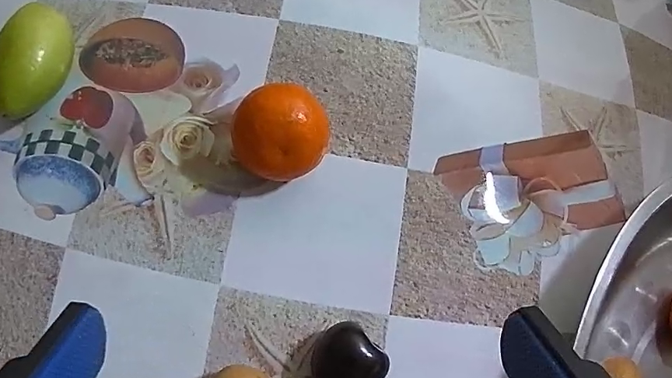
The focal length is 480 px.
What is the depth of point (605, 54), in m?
0.23
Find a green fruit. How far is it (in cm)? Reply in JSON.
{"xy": [33, 48], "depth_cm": 17.4}
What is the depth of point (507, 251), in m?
0.19
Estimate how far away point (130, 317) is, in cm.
17.1
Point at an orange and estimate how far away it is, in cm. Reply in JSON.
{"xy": [280, 129], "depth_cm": 16.7}
